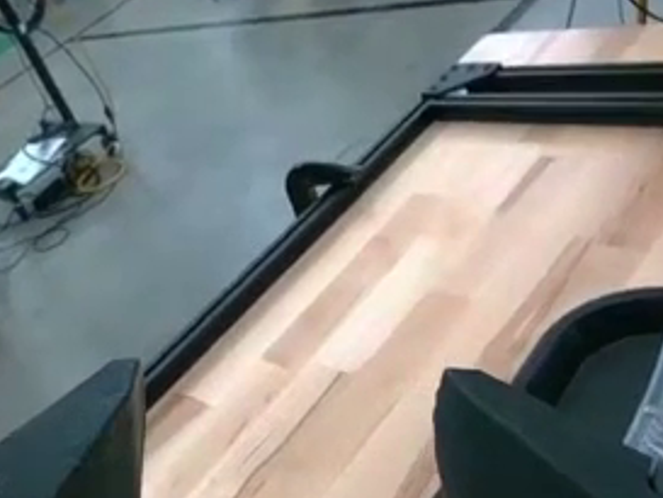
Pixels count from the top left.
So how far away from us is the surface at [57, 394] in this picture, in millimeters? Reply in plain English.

The surface at [57, 394] is at a depth of 2152 millimeters.

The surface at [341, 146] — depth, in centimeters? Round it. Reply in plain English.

The surface at [341, 146] has a depth from the camera of 281 centimeters.

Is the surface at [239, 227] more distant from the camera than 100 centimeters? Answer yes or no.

Yes.

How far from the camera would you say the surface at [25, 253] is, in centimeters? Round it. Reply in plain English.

The camera sees the surface at [25, 253] at a depth of 291 centimeters.

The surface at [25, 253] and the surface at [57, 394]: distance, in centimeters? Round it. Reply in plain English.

Between the surface at [25, 253] and the surface at [57, 394], the distance is 95 centimeters.

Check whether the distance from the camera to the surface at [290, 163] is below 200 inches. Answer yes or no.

Yes.

